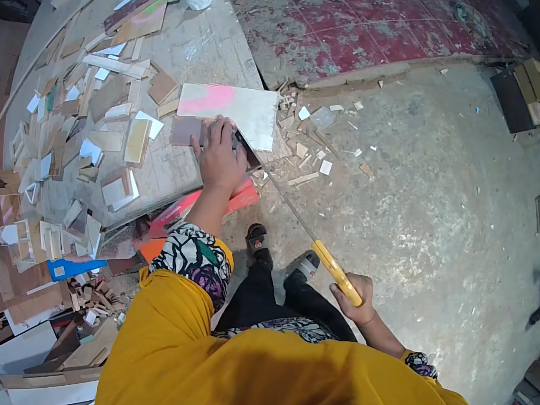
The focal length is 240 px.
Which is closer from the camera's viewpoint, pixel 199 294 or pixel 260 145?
pixel 199 294

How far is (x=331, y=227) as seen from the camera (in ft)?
3.913

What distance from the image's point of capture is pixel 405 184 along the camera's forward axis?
115.9 centimetres

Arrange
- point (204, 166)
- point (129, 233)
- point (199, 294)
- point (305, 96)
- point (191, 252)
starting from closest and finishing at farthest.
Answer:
point (199, 294)
point (191, 252)
point (204, 166)
point (129, 233)
point (305, 96)

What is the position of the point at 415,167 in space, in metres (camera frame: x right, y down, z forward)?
(0.795, -0.206, 1.150)

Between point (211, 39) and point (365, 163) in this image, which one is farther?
point (365, 163)

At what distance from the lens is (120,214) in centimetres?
51.6

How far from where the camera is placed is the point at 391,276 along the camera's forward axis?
46.39 inches

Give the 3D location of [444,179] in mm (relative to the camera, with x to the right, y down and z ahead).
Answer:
(1011, -158, 1143)

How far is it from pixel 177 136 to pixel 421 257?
4.387 feet

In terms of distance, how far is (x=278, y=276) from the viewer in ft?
4.053

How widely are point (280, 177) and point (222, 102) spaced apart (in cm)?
74.9

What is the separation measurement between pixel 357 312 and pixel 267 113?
1.421 ft

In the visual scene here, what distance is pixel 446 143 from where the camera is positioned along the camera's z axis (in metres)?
1.125

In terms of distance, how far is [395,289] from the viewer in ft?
3.852

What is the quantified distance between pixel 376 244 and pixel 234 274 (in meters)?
0.781

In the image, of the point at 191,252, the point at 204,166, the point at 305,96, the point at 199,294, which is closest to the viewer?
the point at 199,294

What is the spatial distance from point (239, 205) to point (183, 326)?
0.720 meters

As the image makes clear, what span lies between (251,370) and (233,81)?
0.531 m

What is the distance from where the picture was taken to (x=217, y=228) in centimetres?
41.6

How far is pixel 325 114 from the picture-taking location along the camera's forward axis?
118.1 cm

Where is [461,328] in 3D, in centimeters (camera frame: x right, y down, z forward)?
(138.0, 87.2, 115.3)

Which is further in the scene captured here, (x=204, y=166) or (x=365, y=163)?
(x=365, y=163)
